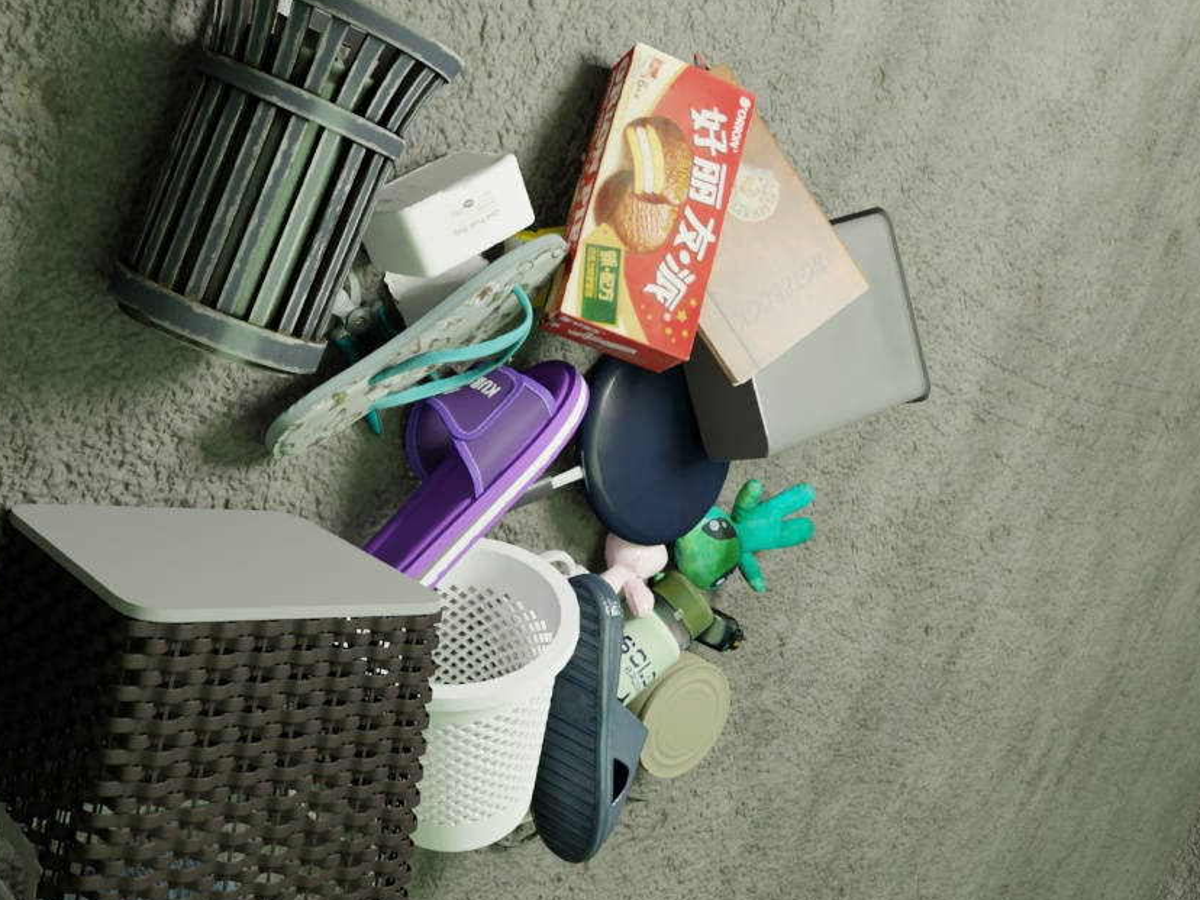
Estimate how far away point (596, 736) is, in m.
1.106
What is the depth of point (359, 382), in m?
0.962
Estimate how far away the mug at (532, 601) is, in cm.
118.6
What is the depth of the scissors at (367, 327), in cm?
102.0
